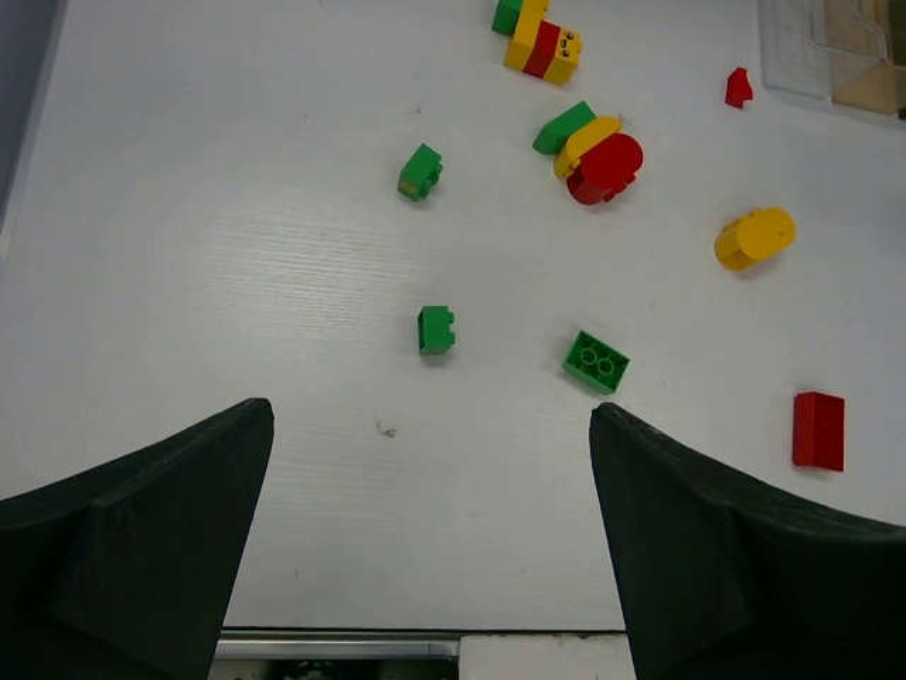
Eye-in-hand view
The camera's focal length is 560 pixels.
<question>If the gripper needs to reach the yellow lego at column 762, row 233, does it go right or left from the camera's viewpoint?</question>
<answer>right</answer>
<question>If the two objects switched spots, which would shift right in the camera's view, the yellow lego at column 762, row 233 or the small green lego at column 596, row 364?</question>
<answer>the small green lego</answer>
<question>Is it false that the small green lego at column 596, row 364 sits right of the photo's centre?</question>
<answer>no</answer>
